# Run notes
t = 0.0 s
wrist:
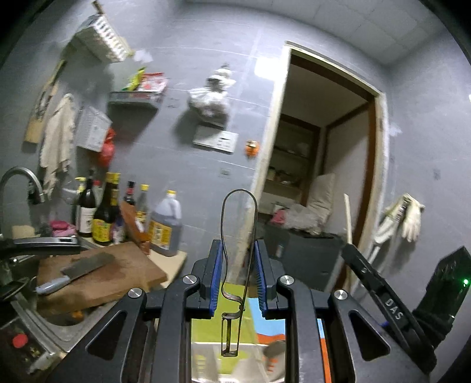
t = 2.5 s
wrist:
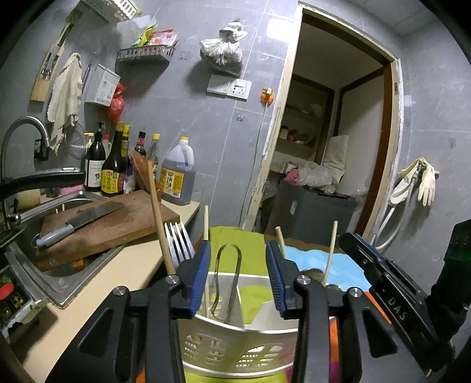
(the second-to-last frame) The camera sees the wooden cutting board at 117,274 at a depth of 36.2cm.
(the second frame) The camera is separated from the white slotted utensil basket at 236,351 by 11.5cm.
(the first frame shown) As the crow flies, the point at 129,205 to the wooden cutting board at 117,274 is 31.5cm.
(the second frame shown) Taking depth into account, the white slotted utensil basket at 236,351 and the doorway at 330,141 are 196.5cm apart.
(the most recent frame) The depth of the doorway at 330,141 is 165.1cm.
